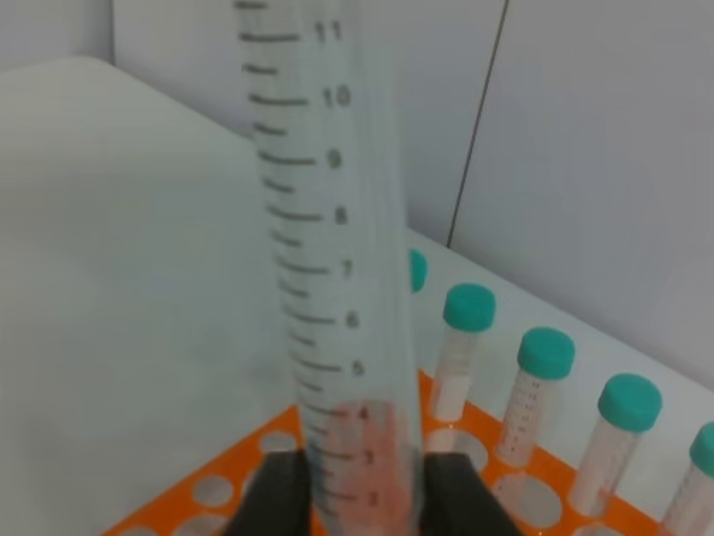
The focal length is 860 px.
Range to the point at column 618, row 113?
About 49.8 cm from the camera.
How far from the point at column 120, row 40 is the point at column 618, row 113?
It comes to 48.5 cm.
Check: the point at column 65, row 177 nearer than 30 cm to camera? (Y/N)
N
Is the point at column 120, row 40 set back farther from the camera than the point at column 0, row 164? (Y/N)
Y
How much is the distance from the point at column 65, row 177 to the point at column 71, row 167?
~1.5 cm
Please tell me the depth of the point at column 50, row 371 as seen from the camera.
Depth: 45.3 cm.
The point at column 50, row 371 from the point at column 0, row 164, distance?
22.4 cm
